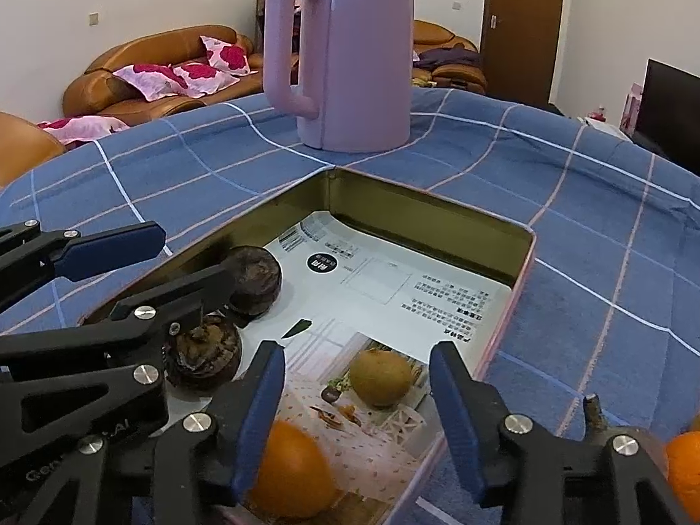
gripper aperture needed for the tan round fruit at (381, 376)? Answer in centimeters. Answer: 2.7 centimeters wide.
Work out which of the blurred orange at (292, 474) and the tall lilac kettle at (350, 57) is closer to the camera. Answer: The blurred orange, I think.
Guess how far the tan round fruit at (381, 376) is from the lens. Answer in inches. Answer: Approximately 6.1 inches.
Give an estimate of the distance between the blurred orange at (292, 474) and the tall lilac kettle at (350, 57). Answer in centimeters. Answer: approx 36.6 centimeters
